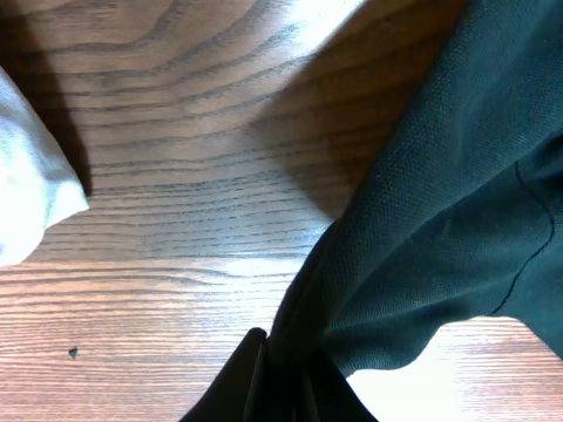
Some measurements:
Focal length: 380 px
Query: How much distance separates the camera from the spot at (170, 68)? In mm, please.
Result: Estimated at 141 millimeters.
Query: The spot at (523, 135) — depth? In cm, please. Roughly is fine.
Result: It's about 15 centimeters away.
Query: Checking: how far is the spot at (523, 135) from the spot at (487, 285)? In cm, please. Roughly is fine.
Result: About 8 centimeters, straight-line.
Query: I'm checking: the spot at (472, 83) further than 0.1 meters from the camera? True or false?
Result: True
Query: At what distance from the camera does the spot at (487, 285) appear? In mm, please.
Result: It's about 194 millimeters away.
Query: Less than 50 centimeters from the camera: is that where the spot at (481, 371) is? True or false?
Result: True
